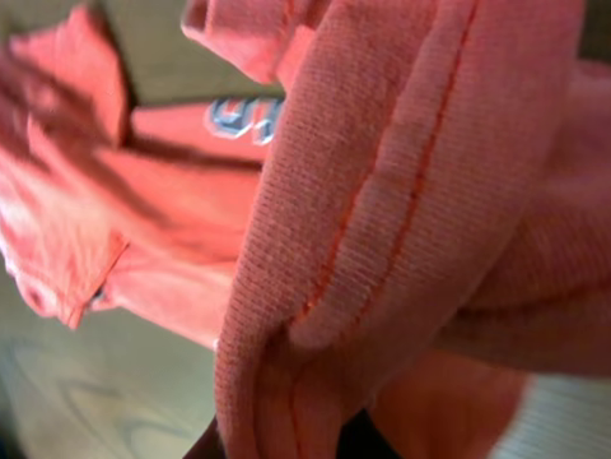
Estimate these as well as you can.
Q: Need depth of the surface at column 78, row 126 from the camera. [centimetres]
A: Close to 28.6 cm.
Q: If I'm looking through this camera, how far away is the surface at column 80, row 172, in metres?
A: 0.267 m.
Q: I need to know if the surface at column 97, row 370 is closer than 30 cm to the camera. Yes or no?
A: no
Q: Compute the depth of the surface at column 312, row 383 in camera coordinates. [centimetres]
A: About 7.4 cm from the camera.
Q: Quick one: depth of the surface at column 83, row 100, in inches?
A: 11.3 in from the camera.
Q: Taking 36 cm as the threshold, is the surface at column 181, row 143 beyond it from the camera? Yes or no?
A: no
